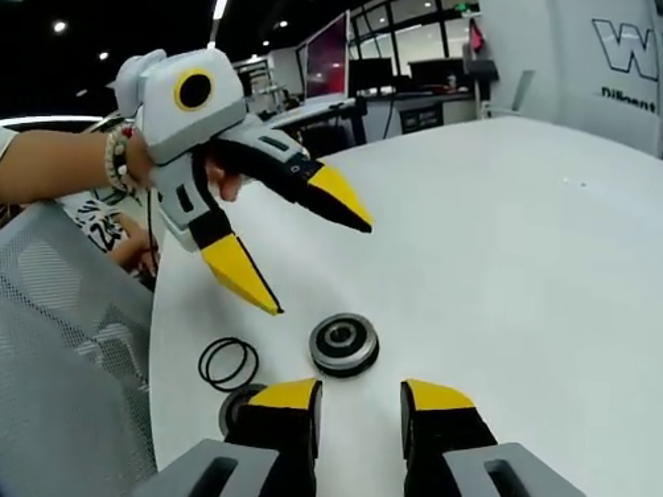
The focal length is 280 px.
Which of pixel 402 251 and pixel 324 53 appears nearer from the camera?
pixel 402 251

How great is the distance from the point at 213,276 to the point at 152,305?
9.9cm

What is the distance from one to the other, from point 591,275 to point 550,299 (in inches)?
2.18

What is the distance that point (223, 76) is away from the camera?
5.63 inches

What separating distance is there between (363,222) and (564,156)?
1.528 feet

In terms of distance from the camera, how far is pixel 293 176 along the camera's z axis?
0.163 meters

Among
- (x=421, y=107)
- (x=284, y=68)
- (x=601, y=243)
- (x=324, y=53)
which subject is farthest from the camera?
(x=284, y=68)

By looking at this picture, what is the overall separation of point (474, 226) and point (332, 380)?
0.199 meters

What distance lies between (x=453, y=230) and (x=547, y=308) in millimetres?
125

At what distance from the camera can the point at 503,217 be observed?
25.3 cm

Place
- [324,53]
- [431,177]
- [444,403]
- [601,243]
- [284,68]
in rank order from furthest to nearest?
[284,68] > [324,53] > [431,177] > [601,243] > [444,403]

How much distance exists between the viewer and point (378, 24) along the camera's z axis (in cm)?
272.2

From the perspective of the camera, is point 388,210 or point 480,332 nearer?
point 480,332

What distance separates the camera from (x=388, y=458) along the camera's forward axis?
11.2 cm

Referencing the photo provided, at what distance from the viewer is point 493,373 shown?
13.2 cm

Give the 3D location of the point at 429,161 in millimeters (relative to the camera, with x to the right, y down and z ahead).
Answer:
(162, -145, 431)

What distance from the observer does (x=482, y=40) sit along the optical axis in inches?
54.76

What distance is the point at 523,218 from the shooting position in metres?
0.243

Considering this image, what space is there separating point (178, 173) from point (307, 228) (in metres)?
0.186

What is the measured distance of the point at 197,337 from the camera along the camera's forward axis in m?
0.215

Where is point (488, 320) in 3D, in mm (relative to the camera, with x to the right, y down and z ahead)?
(104, 50, 163)

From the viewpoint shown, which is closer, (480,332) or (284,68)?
(480,332)

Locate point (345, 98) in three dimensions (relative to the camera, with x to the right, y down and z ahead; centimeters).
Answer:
(2.4, -32.8, 55.2)
